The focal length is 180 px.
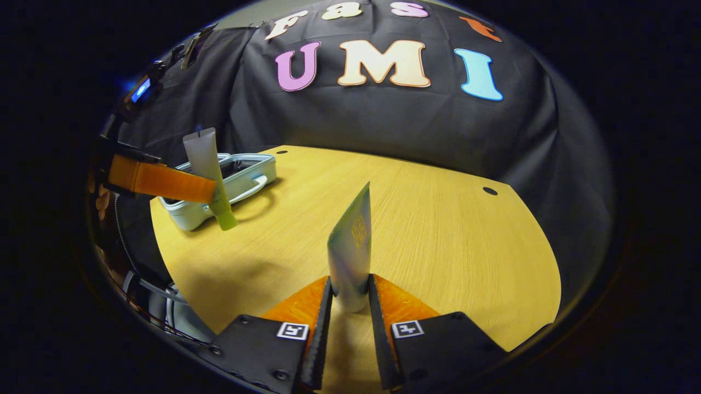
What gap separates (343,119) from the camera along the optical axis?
65.4 cm

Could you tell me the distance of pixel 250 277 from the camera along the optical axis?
197mm

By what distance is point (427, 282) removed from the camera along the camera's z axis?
203 millimetres

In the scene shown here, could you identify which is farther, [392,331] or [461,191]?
[461,191]

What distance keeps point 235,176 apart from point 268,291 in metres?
0.281

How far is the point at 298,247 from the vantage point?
0.260 metres

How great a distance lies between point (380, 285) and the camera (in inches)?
4.79

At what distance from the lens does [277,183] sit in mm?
461

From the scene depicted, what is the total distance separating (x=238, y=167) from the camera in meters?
0.487

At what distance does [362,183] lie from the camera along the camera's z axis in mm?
469

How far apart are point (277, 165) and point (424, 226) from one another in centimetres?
52.3

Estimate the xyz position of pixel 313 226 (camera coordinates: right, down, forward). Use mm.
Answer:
(-69, 52, 312)

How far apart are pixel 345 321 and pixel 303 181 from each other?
1.336 ft

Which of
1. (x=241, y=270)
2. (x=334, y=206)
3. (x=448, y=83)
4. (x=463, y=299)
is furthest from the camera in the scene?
(x=448, y=83)

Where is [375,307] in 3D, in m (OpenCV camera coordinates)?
(0.016, 0.076, 0.091)

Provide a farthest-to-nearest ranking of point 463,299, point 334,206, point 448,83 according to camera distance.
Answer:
point 448,83 > point 334,206 > point 463,299

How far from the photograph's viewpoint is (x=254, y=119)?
0.752m

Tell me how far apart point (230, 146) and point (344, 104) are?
0.751 metres

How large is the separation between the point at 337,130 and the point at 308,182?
36.4cm

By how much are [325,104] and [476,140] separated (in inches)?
25.00

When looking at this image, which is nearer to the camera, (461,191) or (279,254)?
(279,254)

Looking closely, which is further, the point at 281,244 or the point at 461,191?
the point at 461,191

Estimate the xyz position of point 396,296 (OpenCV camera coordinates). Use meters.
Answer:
(0.032, 0.075, 0.103)
